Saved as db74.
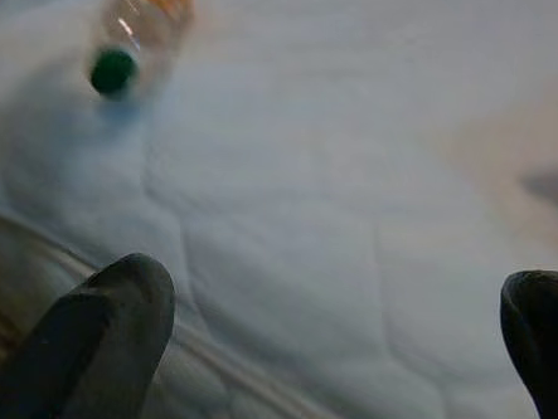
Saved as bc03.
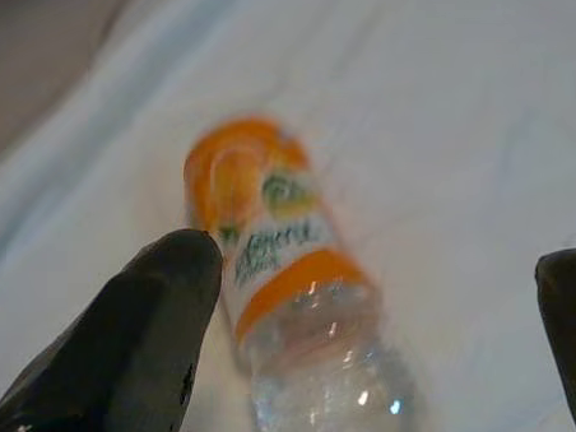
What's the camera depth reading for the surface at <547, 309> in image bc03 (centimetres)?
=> Approximately 9.4 cm.
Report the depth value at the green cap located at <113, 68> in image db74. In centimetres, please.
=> The camera is 37.7 cm from the green cap located at <113, 68> in image db74.
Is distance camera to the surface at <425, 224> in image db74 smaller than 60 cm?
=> Yep.
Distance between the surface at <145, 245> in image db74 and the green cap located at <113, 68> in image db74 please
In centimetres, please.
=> roughly 13.0 cm
